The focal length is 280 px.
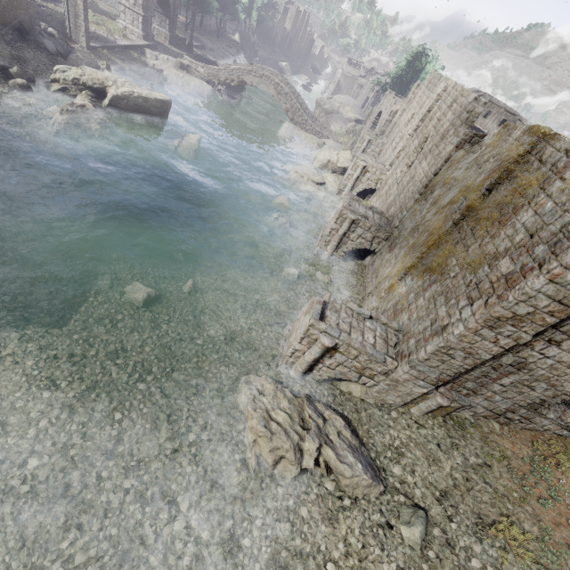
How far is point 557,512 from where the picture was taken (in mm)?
8305

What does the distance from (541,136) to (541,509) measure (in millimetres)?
11185

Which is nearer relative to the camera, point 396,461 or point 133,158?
point 396,461

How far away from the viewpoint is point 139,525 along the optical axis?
22.7 ft

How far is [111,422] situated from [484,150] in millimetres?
16109

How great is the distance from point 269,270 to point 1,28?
2440cm

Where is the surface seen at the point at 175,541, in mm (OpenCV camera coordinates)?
(-2624, 6159, 6855)

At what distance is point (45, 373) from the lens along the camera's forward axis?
8.70m

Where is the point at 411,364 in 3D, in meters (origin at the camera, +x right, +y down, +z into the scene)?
(4.01, 2.52, 9.00)

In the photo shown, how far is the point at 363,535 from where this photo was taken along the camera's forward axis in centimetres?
766

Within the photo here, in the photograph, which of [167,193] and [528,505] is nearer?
[528,505]

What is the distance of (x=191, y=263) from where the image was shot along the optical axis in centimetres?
1481

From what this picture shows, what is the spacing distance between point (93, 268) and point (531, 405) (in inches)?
677

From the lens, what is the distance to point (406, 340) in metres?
9.84

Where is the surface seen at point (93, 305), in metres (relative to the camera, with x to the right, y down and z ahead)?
(-7.40, 0.81, 10.98)

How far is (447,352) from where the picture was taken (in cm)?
834

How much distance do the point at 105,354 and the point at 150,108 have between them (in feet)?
64.3

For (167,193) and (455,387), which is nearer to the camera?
(455,387)

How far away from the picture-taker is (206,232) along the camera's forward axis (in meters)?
17.3

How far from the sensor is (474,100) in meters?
14.8

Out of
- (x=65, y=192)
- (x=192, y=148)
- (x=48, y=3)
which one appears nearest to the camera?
(x=65, y=192)

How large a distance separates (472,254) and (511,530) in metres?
7.87

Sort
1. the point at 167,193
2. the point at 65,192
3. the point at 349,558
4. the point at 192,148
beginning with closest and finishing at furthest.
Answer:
the point at 349,558 < the point at 65,192 < the point at 167,193 < the point at 192,148
